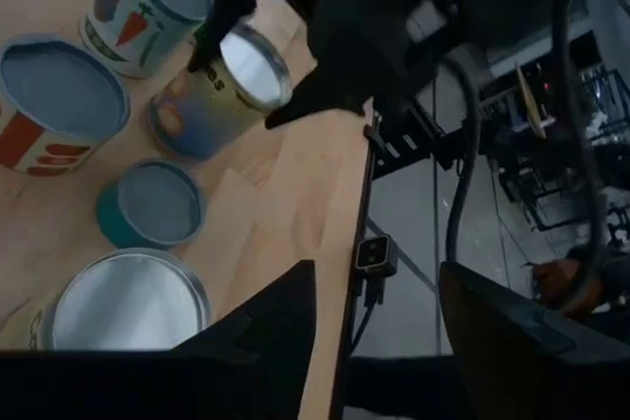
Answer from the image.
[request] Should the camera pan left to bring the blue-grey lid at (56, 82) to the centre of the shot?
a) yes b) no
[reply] a) yes
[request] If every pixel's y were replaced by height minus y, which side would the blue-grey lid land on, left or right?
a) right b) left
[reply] b) left
